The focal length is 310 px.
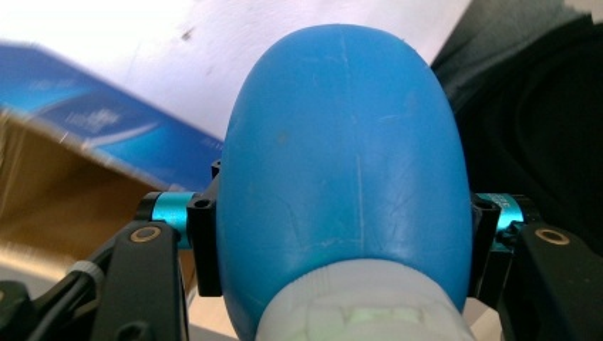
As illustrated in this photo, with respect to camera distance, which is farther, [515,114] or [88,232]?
[515,114]

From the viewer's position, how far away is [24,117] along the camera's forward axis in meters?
0.192

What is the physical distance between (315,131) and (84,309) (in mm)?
61

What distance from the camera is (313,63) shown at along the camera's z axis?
3.02 inches

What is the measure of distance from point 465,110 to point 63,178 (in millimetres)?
502

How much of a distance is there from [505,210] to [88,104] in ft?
0.979

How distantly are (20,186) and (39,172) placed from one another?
21mm

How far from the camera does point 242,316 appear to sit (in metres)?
0.070

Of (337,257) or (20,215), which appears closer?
(337,257)

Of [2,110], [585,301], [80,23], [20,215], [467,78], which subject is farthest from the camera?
[467,78]

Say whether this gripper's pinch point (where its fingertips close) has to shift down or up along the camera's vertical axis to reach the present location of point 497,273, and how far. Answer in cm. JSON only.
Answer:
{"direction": "down", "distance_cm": 2.0}

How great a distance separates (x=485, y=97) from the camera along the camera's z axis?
421 millimetres

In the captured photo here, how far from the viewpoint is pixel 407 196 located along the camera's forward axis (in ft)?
0.219

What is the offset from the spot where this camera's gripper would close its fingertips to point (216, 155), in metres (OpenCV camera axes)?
(-0.096, -0.023, 0.200)

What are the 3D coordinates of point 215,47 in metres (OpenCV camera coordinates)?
(-0.095, -0.135, 0.337)

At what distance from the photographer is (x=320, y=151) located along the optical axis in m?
0.068

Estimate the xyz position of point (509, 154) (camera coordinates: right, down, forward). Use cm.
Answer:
(26.5, -2.1, 39.0)

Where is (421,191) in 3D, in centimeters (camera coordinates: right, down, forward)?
(2.6, 0.5, 6.8)

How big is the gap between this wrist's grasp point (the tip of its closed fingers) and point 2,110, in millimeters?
215

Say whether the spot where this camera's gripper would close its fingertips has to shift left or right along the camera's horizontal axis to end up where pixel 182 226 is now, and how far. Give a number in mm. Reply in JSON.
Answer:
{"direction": "left", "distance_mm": 42}

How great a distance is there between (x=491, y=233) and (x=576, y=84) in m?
0.416

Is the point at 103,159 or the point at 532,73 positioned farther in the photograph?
the point at 532,73

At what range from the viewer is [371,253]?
0.063m

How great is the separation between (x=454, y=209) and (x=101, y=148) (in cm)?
22.0

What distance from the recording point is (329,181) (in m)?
0.067

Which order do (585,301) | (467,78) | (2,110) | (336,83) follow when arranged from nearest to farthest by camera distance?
(585,301) → (336,83) → (2,110) → (467,78)

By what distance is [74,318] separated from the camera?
0.061m
